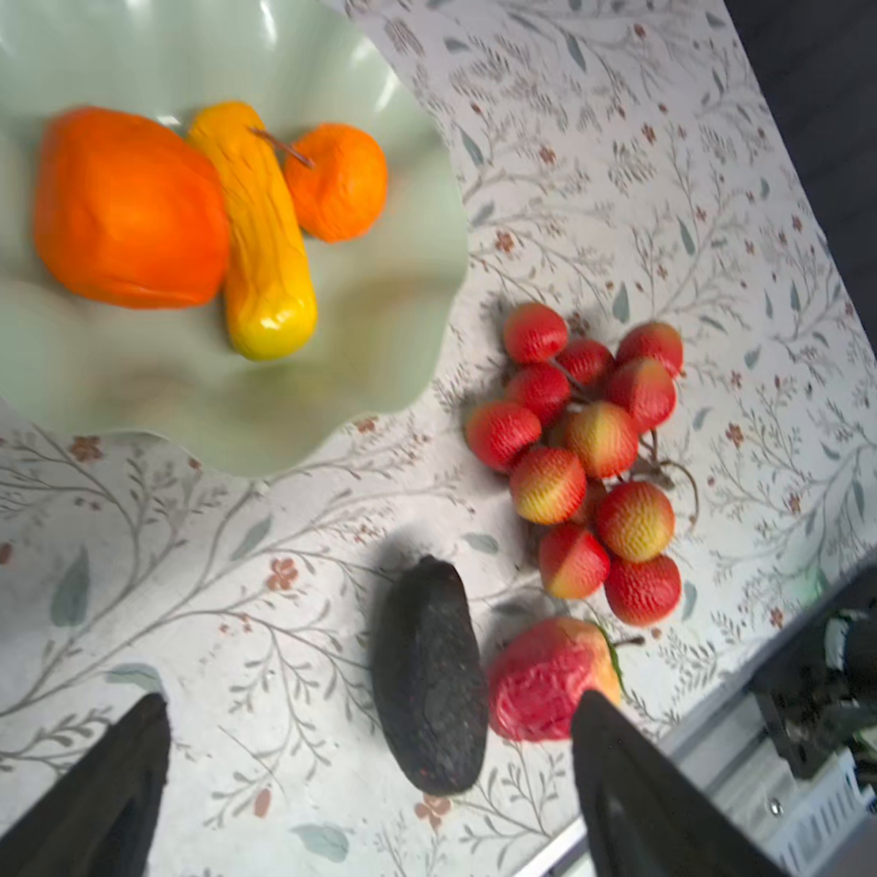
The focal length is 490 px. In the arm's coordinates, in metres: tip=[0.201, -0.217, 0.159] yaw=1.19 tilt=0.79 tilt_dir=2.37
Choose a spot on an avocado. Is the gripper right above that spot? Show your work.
Avocado: at (429, 677)
Spot straight below the gripper: (248, 635)
Error right in the image ≈ 0.070 m
Error up in the image ≈ -0.014 m
Image right, in the arm's axes = (cos(yaw), sin(yaw)) = (cos(1.19), sin(1.19)) = (0.372, 0.928)
Image up, in the arm's axes = (-sin(yaw), cos(yaw)) = (-0.928, 0.372)
Move = error right · image right + error up · image up = 0.070 · (0.372, 0.928) + (-0.014) · (-0.928, 0.372) = (0.039, 0.060) m
New position = tip + move = (0.201, -0.217) + (0.039, 0.060) = (0.240, -0.157) m
Length of the move = √(0.039² + 0.060²) = 0.072 m
Lined up (within 0.02 m)? 0.072 ≥ 0.02, so no
